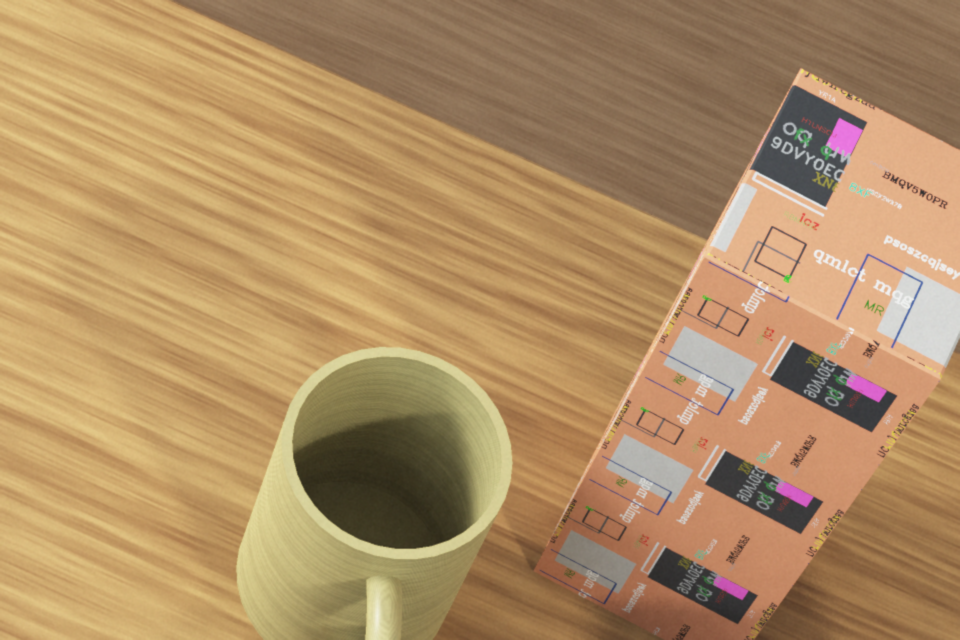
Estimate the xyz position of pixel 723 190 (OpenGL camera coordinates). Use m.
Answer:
(0.141, 0.075, -1.963)

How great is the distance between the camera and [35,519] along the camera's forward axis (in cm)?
101.0

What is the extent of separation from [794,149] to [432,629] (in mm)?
204

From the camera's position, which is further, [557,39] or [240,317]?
[557,39]

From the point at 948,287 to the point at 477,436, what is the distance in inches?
6.37

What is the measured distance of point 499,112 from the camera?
1956 millimetres

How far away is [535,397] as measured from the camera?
1.064 m

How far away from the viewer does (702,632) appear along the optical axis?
1.019 metres

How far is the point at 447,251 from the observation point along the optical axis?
108.2cm

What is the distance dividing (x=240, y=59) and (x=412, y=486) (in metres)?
0.166

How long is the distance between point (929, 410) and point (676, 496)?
0.519 feet

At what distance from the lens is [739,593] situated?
38.99 inches

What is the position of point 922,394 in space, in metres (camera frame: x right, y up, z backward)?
(0.113, -0.019, -0.868)

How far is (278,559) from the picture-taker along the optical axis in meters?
0.966

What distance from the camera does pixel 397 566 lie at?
935 mm

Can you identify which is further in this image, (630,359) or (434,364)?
(630,359)

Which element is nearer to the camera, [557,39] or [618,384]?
[618,384]

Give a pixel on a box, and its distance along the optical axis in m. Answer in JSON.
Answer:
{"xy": [773, 374], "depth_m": 0.891}
